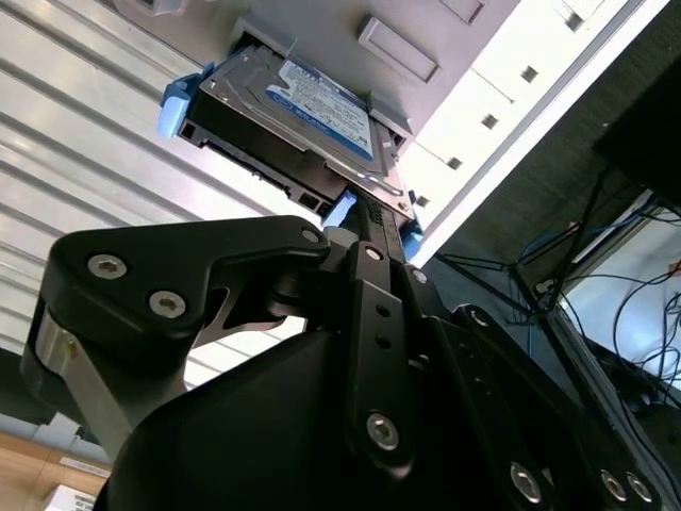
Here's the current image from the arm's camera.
How much is the distance from the point at (574, 185) to the point at (229, 215)?
A) 57.2 cm B) 114.9 cm
B)
What is the distance between the camera and the point at (574, 185)?
A) 66.0 cm B) 119.7 cm C) 217.3 cm D) 394.2 cm
B)
At what distance from the camera does the point at (277, 353) appear?
A) 8.0 cm B) 11.6 cm C) 24.6 cm D) 16.9 cm
A)
Please tell me the depth of the point at (613, 326) as seen from the camera.
A) 133.1 cm B) 284.9 cm
A)
Depth to the point at (229, 215), please.
A) 17.5 cm B) 8.6 cm C) 35.5 cm D) 72.1 cm
C)
Of the point at (328, 334) and the point at (512, 252), which lies nearer to the camera?
A) the point at (328, 334) B) the point at (512, 252)
A)
